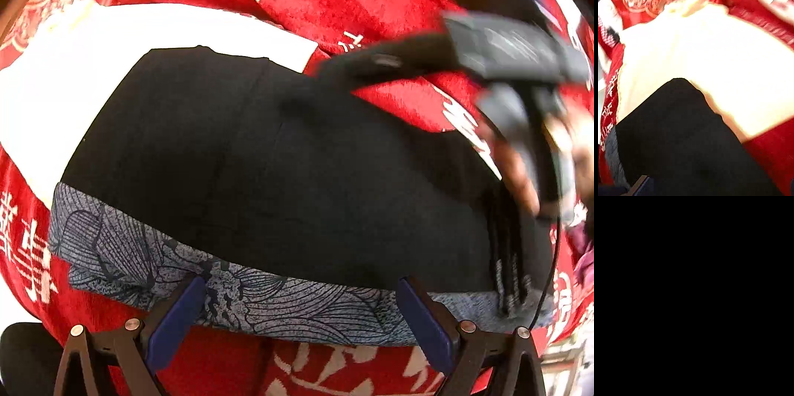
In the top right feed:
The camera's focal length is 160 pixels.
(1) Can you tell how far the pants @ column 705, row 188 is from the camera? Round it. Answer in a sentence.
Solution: The pants @ column 705, row 188 sits 6 in from the camera.
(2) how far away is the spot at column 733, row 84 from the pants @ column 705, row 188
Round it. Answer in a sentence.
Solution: From the pants @ column 705, row 188 to the spot at column 733, row 84 it is 7 in.
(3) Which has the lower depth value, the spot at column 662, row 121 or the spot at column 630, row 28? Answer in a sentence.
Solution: Of the spot at column 662, row 121 and the spot at column 630, row 28, the one in front from the camera's view is the spot at column 662, row 121.
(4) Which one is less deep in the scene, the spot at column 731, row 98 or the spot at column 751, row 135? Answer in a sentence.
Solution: Of the spot at column 751, row 135 and the spot at column 731, row 98, the one nearer the lens is the spot at column 751, row 135.
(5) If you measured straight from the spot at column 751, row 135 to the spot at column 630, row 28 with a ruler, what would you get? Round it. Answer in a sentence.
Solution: The distance of the spot at column 751, row 135 from the spot at column 630, row 28 is about 22 in.
